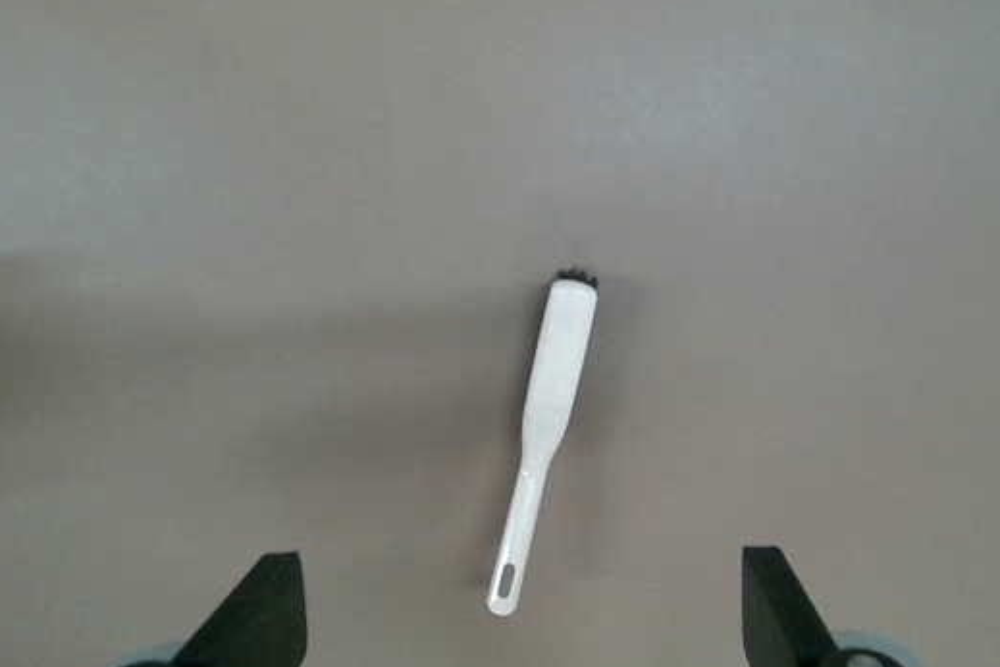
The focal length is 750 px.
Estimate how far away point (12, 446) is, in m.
0.677
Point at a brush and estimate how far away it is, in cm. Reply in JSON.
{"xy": [544, 423], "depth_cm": 62.1}
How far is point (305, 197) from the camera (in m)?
0.639
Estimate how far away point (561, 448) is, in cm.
67.0
